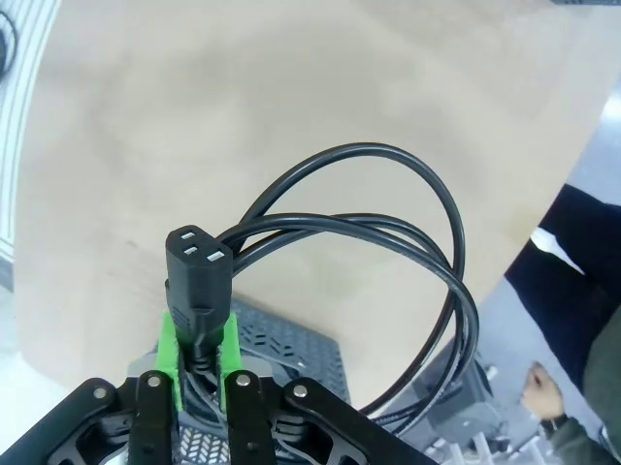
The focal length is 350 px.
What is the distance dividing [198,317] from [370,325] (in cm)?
33.5

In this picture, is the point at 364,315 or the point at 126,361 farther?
the point at 126,361

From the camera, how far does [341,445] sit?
0.08m

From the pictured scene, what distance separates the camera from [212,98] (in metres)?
0.30

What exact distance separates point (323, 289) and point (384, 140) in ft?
0.57

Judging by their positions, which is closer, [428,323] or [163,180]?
[163,180]

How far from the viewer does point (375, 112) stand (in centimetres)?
30.8

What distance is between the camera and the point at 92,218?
352 mm

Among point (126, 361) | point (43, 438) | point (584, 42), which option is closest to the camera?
point (43, 438)

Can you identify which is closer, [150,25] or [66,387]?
[150,25]

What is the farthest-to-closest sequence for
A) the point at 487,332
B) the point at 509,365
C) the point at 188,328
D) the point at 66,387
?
the point at 509,365 → the point at 487,332 → the point at 66,387 → the point at 188,328

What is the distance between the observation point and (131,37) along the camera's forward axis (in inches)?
10.68

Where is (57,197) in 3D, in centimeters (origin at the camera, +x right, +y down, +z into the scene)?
(-29.8, -5.0, 34.0)

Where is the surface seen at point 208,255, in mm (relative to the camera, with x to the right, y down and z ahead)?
(-29, 4, 99)

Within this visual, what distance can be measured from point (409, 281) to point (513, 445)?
8.678 ft

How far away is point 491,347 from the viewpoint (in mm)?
1567

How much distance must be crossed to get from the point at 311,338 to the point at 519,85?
0.36 m

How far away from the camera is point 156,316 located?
0.41m

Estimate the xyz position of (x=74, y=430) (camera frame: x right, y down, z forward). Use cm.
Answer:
(-6.2, 5.0, 6.8)

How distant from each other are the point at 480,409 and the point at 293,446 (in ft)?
4.80

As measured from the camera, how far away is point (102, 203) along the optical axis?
1.129 ft

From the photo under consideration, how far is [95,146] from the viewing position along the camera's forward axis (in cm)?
31.7

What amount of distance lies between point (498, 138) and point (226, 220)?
292mm
